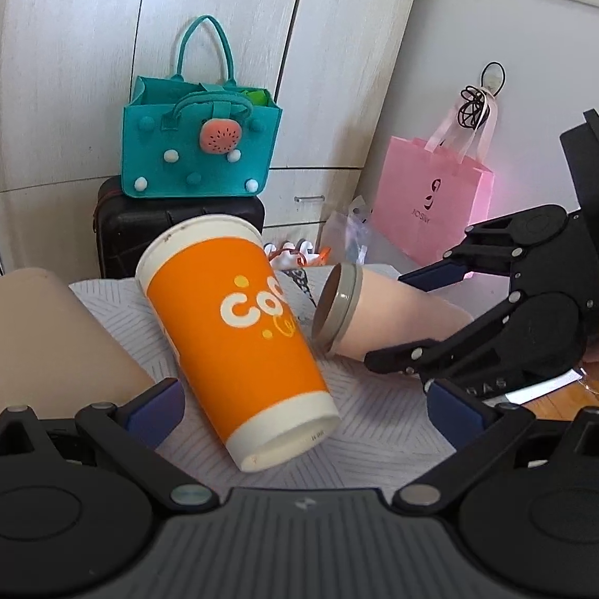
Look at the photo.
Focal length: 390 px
<question>Ignore everything else; how wide is the orange cup at 207,278? Roughly is fine.</question>
<answer>3 inches.</answer>
<question>which one closer to camera, the orange cup at 207,278 or the teal bag at 189,139?</question>
<answer>The orange cup.</answer>
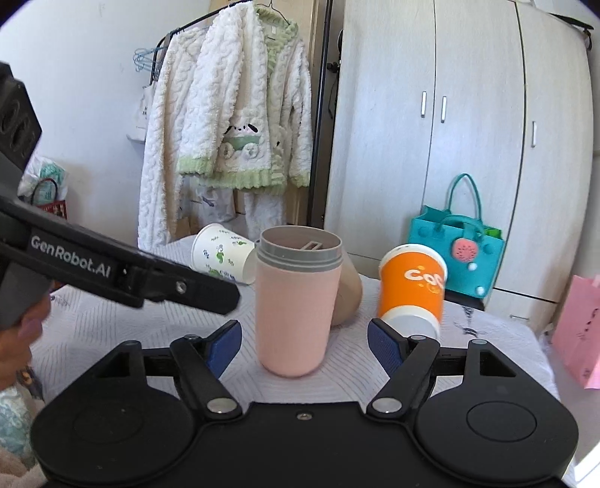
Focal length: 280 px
<question>Ignore everything else; how wide is the pink cup at 299,266? Roughly is fine.</question>
<answer>2 inches.</answer>
<question>which one closer to camera, the pink cup at 299,266 or the teal bag at 471,248?</question>
<answer>The pink cup.</answer>
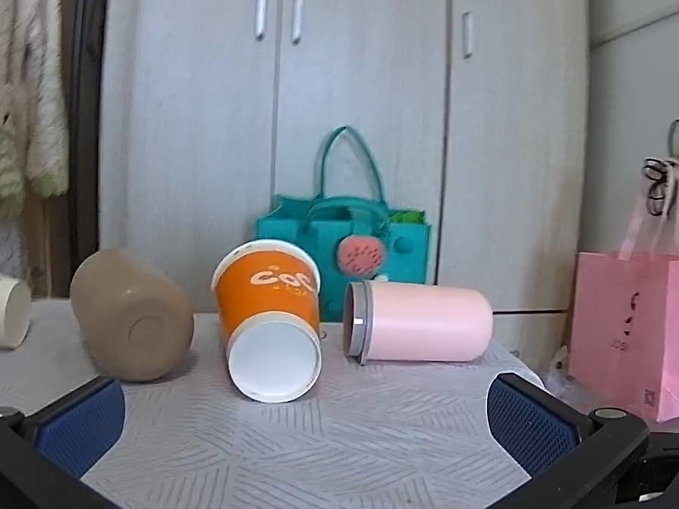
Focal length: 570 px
<question>which one closer to camera, the tan cup at 134,318 or the pink bag at 631,334?</question>
<answer>The tan cup.</answer>
